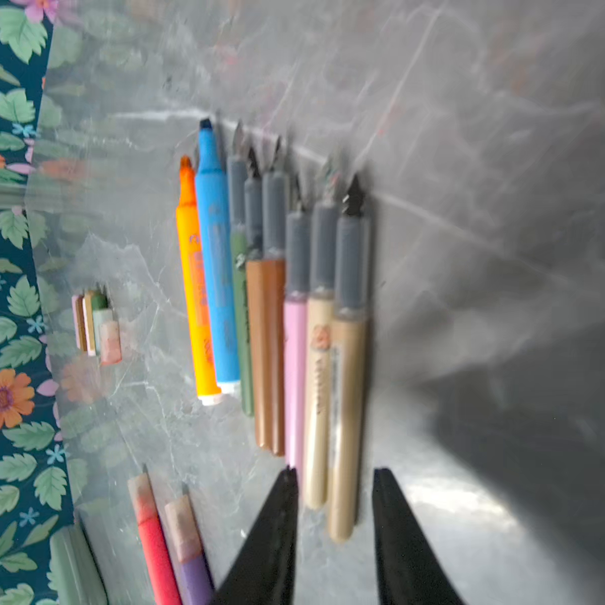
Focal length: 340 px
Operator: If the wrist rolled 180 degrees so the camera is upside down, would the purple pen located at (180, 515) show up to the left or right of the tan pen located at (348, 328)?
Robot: right
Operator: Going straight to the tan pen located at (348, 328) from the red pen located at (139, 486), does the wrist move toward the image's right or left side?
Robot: right
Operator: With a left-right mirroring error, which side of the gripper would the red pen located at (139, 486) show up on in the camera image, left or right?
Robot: right
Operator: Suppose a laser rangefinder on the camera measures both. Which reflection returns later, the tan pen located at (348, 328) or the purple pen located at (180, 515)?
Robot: the purple pen
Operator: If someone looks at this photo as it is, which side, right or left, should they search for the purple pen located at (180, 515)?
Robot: left
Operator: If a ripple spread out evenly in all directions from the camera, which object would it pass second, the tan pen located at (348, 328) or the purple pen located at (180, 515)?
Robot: the purple pen
